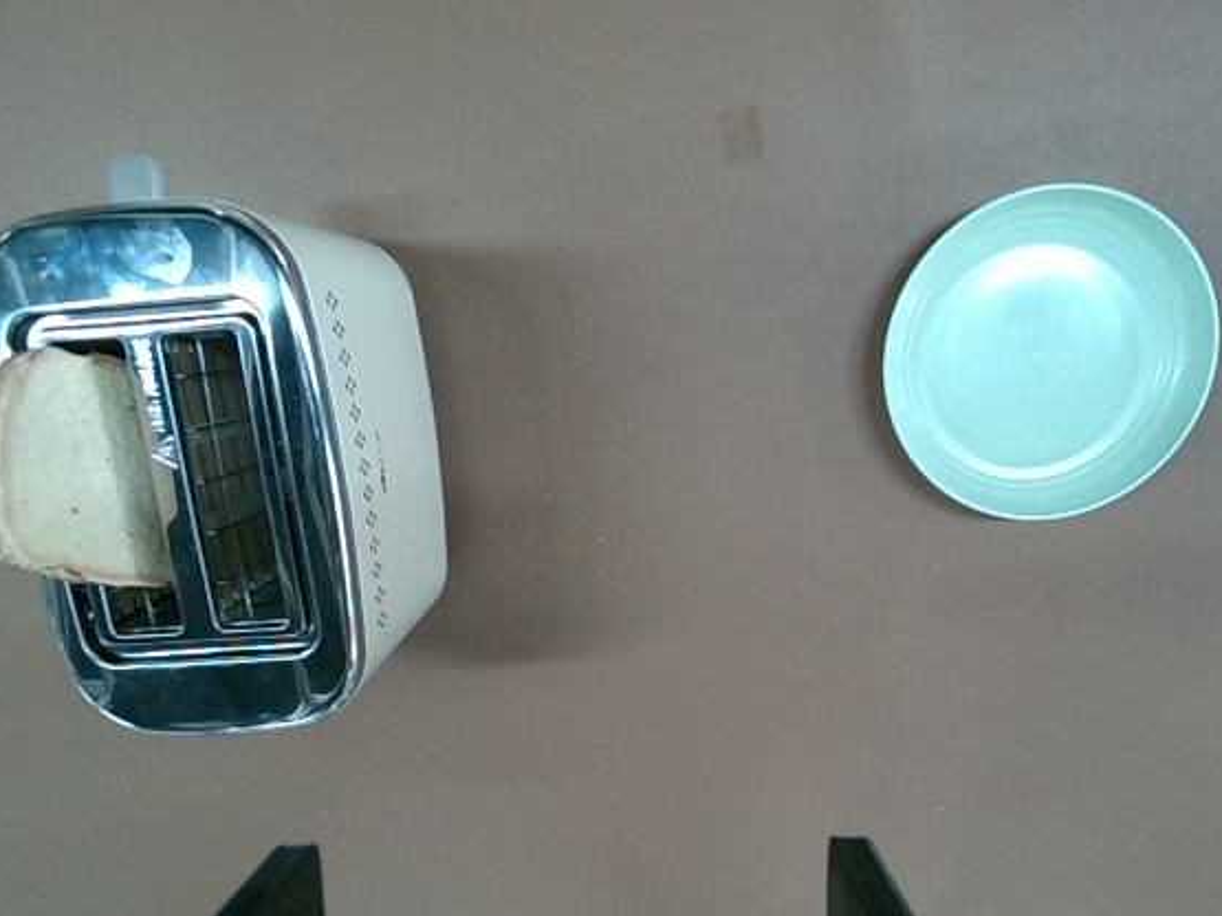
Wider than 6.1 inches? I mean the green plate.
Yes.
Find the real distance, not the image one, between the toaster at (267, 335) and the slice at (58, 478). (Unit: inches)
4.2 inches.
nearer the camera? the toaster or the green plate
The toaster.
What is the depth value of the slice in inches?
14.2 inches.
